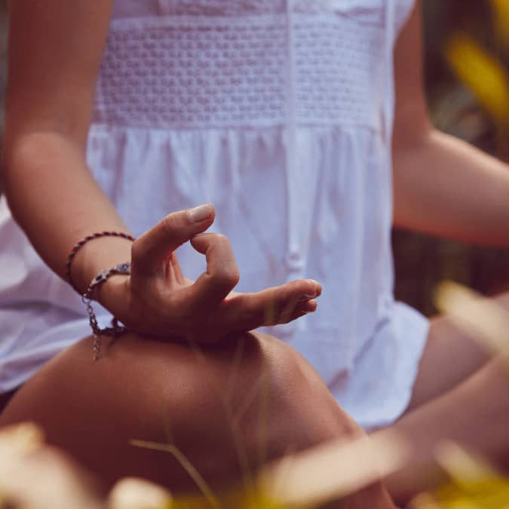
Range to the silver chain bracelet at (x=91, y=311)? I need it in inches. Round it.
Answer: The camera is 44 inches from the silver chain bracelet at (x=91, y=311).
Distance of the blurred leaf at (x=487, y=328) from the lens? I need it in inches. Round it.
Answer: Close to 31 inches.
